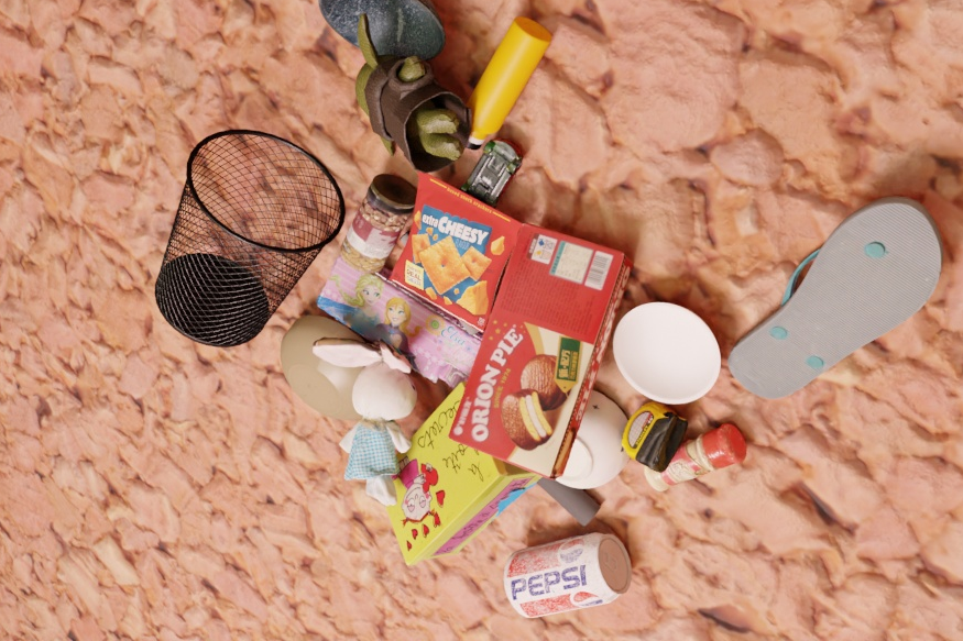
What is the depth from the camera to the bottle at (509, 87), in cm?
102.7
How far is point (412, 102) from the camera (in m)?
1.00
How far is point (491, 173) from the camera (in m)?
1.05
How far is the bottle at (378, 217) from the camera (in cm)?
114.9
